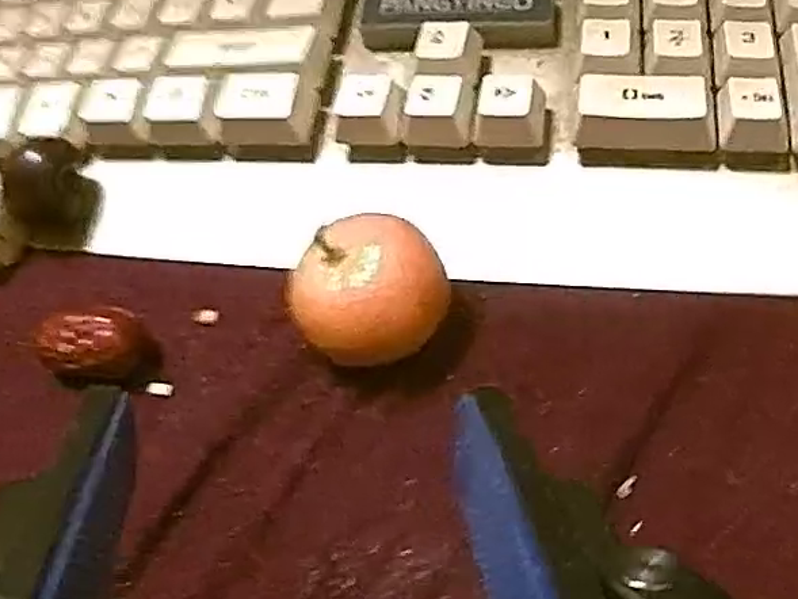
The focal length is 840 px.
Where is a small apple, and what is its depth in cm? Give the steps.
Location: (369, 289)
Edges: (293, 324), (441, 258)
Apparent size = sqrt((441 - 293)^2 + (324 - 258)^2) = 162 px
Real size ≈ 3.5 cm
Depth = focal length * real size / apparent size = 840 * 3.5 / 162 = 18.1 cm
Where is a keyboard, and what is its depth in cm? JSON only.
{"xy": [300, 14], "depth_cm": 24.1}
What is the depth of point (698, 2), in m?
0.197
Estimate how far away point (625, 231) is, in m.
0.189
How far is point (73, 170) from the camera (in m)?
0.242
